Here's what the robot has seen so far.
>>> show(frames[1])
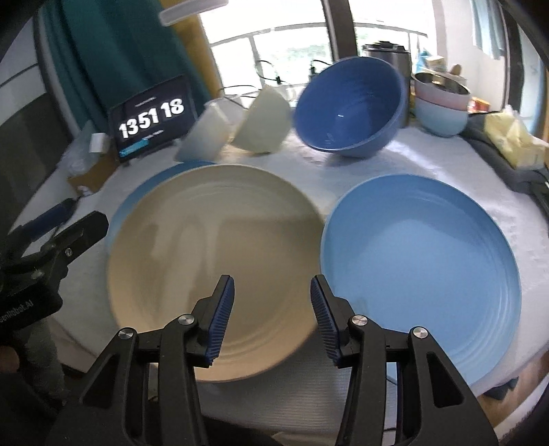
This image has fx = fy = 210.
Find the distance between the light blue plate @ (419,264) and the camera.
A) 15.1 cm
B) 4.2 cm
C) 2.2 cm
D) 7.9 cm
A)
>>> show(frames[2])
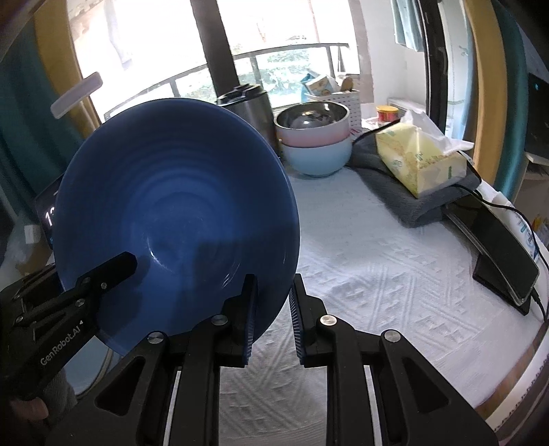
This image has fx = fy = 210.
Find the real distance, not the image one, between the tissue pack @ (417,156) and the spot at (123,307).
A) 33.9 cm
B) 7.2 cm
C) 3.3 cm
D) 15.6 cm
A)
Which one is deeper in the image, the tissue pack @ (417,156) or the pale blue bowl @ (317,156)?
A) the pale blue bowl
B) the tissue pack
A)
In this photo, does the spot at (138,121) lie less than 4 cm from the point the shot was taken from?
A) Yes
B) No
B)
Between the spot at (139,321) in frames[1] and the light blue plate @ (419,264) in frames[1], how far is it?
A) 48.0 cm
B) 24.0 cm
B)
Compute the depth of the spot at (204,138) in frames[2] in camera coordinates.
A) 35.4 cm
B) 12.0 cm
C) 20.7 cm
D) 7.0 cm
B)
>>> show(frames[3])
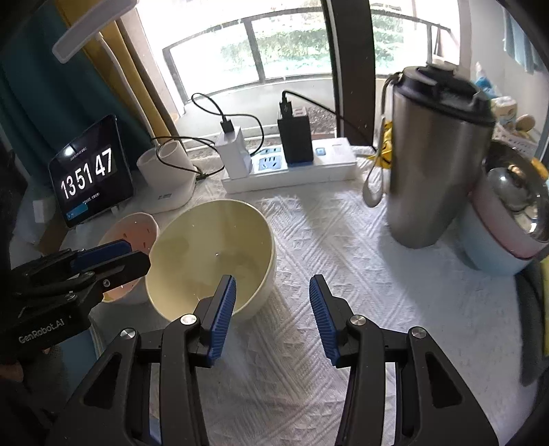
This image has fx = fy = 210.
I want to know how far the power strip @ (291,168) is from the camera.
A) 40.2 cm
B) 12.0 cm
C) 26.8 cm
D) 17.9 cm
C)
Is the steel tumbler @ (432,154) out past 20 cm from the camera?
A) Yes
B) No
B)
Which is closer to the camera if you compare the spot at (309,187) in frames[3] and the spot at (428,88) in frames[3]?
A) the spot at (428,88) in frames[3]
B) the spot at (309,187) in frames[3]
A)
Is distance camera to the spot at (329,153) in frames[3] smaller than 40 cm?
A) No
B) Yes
B)
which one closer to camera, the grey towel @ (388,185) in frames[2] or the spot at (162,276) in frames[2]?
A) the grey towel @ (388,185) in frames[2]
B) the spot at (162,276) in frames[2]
B)
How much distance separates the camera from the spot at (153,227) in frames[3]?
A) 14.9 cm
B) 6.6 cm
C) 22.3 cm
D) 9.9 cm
C)
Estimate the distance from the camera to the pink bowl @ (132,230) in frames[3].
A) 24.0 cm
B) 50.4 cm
A)
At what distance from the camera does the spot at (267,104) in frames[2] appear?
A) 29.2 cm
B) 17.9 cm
A)
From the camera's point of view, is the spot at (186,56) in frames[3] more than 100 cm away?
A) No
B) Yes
B)
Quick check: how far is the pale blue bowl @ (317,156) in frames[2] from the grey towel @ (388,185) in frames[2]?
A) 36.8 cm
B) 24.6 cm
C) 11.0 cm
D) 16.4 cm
C)
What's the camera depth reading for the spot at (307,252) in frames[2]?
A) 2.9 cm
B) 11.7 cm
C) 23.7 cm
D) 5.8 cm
C)
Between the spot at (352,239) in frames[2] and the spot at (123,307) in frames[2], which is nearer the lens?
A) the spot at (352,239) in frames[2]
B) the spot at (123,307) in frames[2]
B)
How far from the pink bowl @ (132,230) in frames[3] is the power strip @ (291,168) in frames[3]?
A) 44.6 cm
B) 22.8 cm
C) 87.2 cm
B)
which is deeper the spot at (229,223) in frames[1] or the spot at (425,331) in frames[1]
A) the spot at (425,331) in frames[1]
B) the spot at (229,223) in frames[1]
B)
